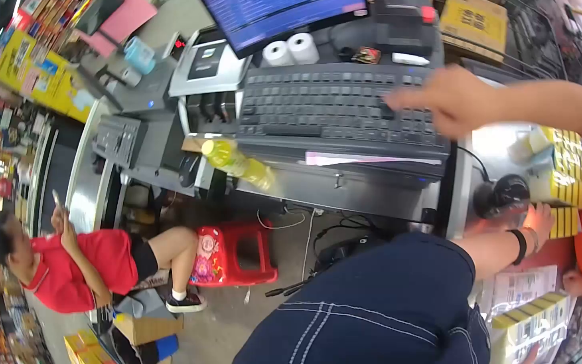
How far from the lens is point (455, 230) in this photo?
47.6 cm

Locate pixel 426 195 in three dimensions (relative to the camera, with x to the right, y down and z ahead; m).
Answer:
(0.310, 0.032, 0.503)

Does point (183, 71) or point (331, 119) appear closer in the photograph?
point (331, 119)

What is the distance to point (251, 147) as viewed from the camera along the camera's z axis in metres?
0.488

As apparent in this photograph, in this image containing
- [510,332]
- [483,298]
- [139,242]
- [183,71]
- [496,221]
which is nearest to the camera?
[510,332]

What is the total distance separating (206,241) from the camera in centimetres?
109.5

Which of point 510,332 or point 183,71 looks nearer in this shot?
point 510,332

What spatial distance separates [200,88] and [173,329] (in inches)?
70.81

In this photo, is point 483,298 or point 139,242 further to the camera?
point 139,242

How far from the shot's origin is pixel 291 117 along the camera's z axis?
0.430 metres

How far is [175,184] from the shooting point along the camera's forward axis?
2.435 feet

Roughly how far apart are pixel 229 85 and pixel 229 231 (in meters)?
0.966

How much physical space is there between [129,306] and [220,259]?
73.6 centimetres

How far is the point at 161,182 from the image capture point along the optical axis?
75.0 cm

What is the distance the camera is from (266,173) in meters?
0.685

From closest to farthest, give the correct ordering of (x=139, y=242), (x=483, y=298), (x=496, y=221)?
(x=483, y=298)
(x=496, y=221)
(x=139, y=242)

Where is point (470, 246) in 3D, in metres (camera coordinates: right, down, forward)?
(0.438, 0.164, 0.474)

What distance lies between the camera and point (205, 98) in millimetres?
594

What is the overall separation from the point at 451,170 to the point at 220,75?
0.621m

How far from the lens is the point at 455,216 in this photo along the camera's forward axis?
0.489 metres

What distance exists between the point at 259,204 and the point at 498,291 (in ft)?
3.889

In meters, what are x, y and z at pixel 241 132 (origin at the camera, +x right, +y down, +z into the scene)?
(-0.097, -0.095, 0.461)

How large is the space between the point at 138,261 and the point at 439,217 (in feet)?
5.721
